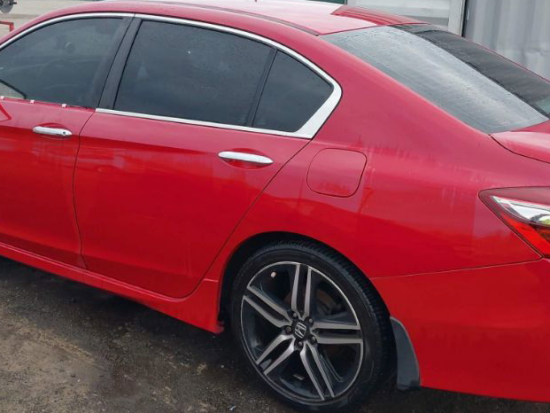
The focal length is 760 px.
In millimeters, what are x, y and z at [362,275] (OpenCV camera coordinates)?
(330, 258, 2883)

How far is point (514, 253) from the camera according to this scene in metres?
2.50

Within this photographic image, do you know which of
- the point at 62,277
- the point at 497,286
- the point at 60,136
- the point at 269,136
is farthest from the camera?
the point at 62,277

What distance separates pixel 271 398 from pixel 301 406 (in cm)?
20

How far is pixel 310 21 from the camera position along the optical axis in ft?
11.0

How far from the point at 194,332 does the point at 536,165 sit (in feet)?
6.78

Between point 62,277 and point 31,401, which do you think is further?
point 62,277

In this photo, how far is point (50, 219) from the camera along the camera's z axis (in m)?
3.77

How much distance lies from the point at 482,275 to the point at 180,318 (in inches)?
57.2

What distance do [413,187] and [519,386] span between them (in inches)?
30.3

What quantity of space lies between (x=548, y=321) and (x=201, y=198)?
143 centimetres

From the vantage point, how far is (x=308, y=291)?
3009 mm

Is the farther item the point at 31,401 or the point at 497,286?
the point at 31,401

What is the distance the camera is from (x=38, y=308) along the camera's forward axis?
164 inches

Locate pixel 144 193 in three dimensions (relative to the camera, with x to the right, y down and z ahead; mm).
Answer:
(-573, -57, 3341)

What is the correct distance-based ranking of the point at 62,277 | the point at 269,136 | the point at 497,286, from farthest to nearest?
the point at 62,277, the point at 269,136, the point at 497,286

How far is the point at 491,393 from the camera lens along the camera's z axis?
2716 millimetres

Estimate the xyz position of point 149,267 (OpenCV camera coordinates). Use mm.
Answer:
(-573, 275, 3469)

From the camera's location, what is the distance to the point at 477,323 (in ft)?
8.61

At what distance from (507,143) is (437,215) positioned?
36 centimetres

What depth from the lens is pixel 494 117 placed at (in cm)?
290

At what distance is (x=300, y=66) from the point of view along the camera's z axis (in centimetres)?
307

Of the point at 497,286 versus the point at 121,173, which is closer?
the point at 497,286
